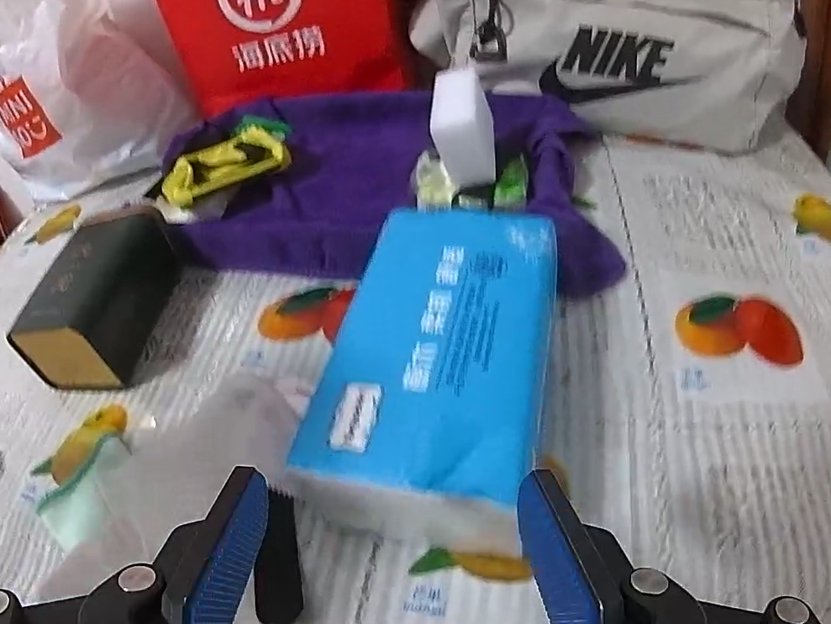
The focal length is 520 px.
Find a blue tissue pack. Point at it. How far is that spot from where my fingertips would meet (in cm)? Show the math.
Where the fingertips would meet: pixel (397, 488), depth ≈ 12.9 cm
Blue tissue pack: pixel (432, 362), depth ≈ 19.5 cm
Forward = object depth - fingertip depth = 19.5 - 12.9 = 6.6 cm
Right of the fingertips ≈ 1.3 cm
Down from the fingertips ≈ -3.0 cm
Total distance = √(forward² + right² + down²) = √(6.6² + 1.3² + (-3.0)²) = 7.4 cm
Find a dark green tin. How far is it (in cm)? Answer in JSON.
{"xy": [97, 296], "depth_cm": 27.3}
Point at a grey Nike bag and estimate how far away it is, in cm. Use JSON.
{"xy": [618, 34], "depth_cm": 32.7}
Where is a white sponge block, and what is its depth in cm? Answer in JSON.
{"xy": [461, 127], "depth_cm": 28.8}
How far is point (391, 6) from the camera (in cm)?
40.8
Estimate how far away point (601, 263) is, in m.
0.285
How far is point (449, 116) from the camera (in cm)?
29.3
